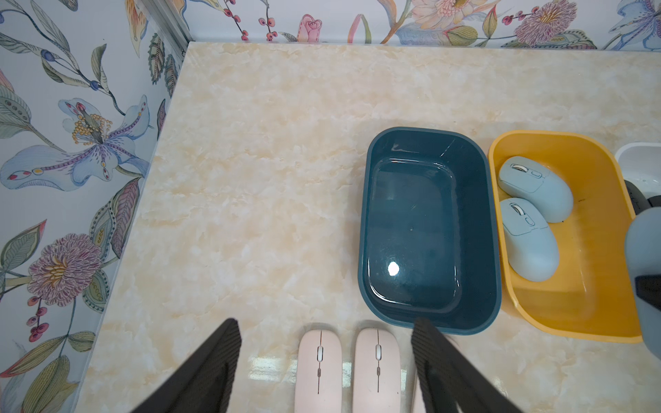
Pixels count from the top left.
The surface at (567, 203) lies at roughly 32 centimetres from the camera.
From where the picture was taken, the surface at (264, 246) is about 35 centimetres away.
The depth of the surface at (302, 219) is 36 centimetres.
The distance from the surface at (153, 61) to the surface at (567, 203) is 73 centimetres.
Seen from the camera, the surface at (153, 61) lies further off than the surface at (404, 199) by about 9 centimetres.
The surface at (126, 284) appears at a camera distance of 34 centimetres.
